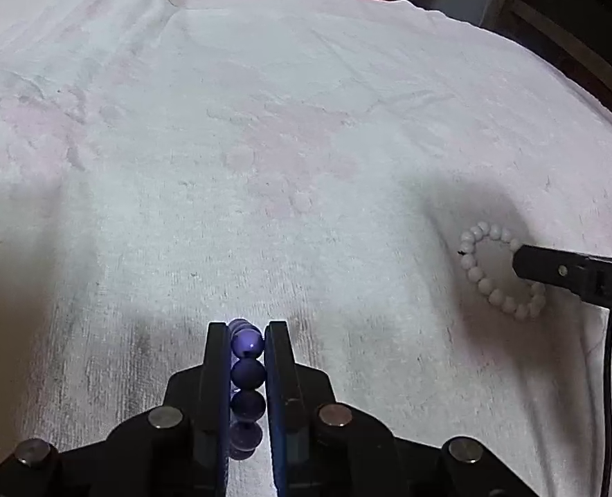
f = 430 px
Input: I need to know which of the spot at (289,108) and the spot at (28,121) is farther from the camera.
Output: The spot at (289,108)
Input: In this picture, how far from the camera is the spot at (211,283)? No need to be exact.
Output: Approx. 20 cm
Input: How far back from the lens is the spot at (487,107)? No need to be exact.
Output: Approx. 38 cm
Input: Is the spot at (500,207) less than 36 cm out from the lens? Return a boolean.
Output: True
